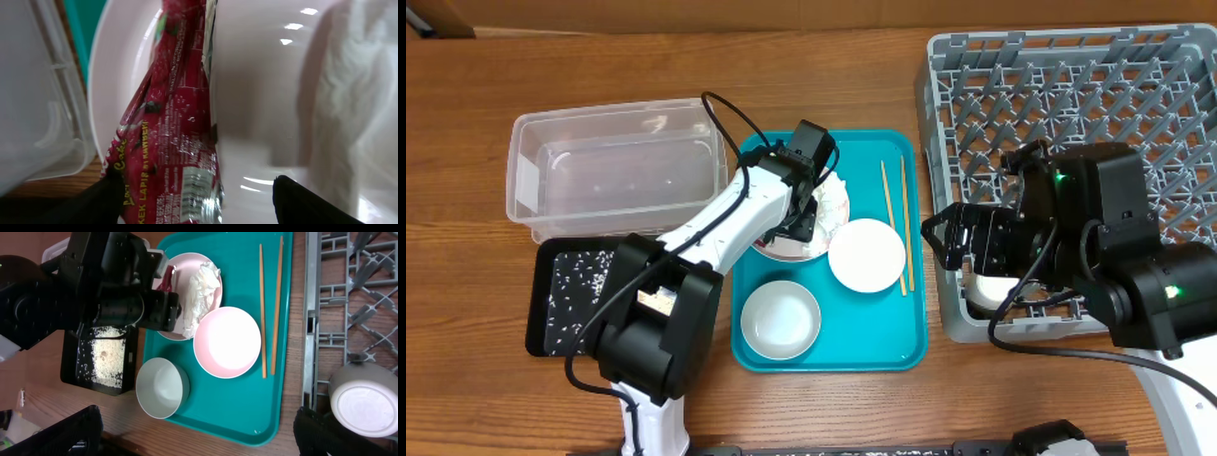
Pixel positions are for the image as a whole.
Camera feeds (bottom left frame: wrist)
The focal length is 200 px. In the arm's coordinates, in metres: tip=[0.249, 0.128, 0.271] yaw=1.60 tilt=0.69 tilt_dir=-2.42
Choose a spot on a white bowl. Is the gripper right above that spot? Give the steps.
White bowl: at (364, 400)
Going straight down, the gripper lands at: (275, 376)
Gap right in the picture ≈ 0.097 m
Gap up in the picture ≈ -0.012 m
Picture right, in the arm's axes = (cos(yaw), sin(yaw)) = (cos(1.60), sin(1.60)) = (-0.029, 1.000)
Picture up, in the arm's axes = (-sin(yaw), cos(yaw)) = (-1.000, -0.029)
Move = gap right * picture right + gap up * picture up = 0.097 * (-0.029, 1.000) + (-0.012) * (-1.000, -0.029) = (0.009, 0.097) m
Target = tip + move = (0.249, 0.128) + (0.009, 0.097) = (0.258, 0.225) m
Length of the move = sqrt(0.009^2 + 0.097^2) = 0.097 m
Lined up (within 0.02 m)? 0.097 >= 0.02, so no
